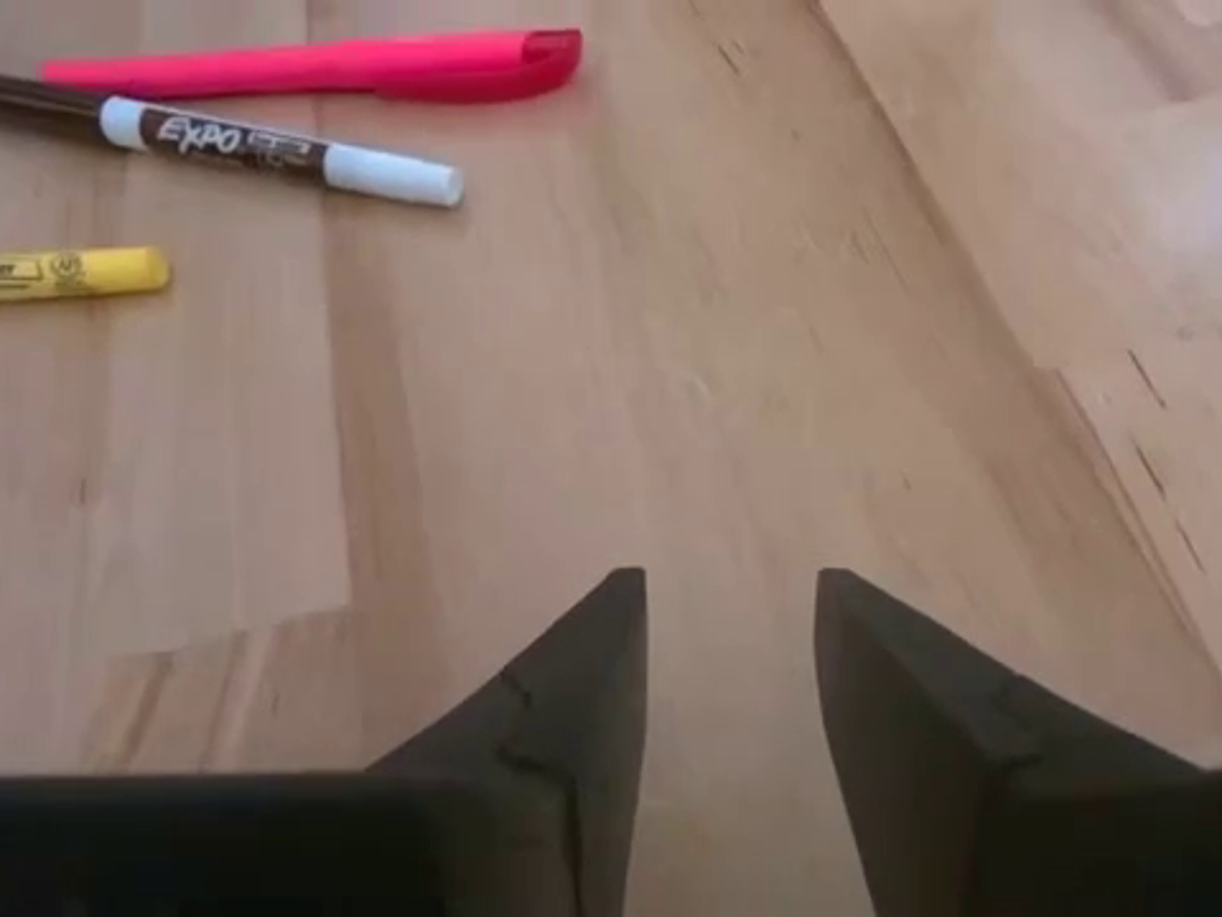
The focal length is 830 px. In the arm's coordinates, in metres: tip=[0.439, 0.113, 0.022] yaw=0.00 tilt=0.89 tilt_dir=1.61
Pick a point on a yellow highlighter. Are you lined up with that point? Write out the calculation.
Yellow highlighter: at (6, 276)
Where the gripper would land if it went straight down: (730, 673)
Gap right in the image ~ -0.150 m
Gap up in the image ~ 0.082 m
Image right, in the arm's axes = (cos(yaw), sin(yaw)) = (cos(0.00), sin(0.00)) = (1.000, 0.000)
Image up, in the arm's axes = (-sin(yaw), cos(yaw)) = (0.000, 1.000)
Move = gap right * image right + gap up * image up = -0.150 * (1.000, 0.000) + 0.082 * (0.000, 1.000) = (-0.150, 0.082) m
Goal = tip + move = (0.439, 0.113) + (-0.150, 0.082) = (0.289, 0.195) m
Length of the move = sqrt((-0.150)**2 + 0.082**2) = 0.171 m
Lined up (within 0.02 m)? 0.171 >= 0.02, so no
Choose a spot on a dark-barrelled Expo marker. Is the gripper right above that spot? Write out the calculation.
Dark-barrelled Expo marker: at (202, 136)
Where the gripper would land if it went straight down: (730, 673)
Gap right in the image ~ -0.119 m
Gap up in the image ~ 0.123 m
Image right, in the arm's axes = (cos(yaw), sin(yaw)) = (cos(0.00), sin(0.00)) = (1.000, 0.000)
Image up, in the arm's axes = (-sin(yaw), cos(yaw)) = (0.000, 1.000)
Move = gap right * image right + gap up * image up = -0.119 * (1.000, 0.000) + 0.123 * (0.000, 1.000) = (-0.119, 0.123) m
Goal = tip + move = (0.439, 0.113) + (-0.119, 0.123) = (0.320, 0.236) m
Length of the move = sqrt((-0.119)**2 + 0.123**2) = 0.171 m
Lined up (within 0.02 m)? 0.171 >= 0.02, so no
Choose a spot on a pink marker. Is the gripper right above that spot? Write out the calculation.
Pink marker: at (314, 62)
Where the gripper would land if it went straight down: (730, 673)
Gap right in the image ~ -0.098 m
Gap up in the image ~ 0.150 m
Image right, in the arm's axes = (cos(yaw), sin(yaw)) = (cos(0.00), sin(0.00)) = (1.000, 0.000)
Image up, in the arm's axes = (-sin(yaw), cos(yaw)) = (0.000, 1.000)
Move = gap right * image right + gap up * image up = -0.098 * (1.000, 0.000) + 0.150 * (0.000, 1.000) = (-0.098, 0.150) m
Goal = tip + move = (0.439, 0.113) + (-0.098, 0.150) = (0.341, 0.263) m
Length of the move = sqrt((-0.098)**2 + 0.150**2) = 0.179 m
Lined up (within 0.02 m)? 0.179 >= 0.02, so no
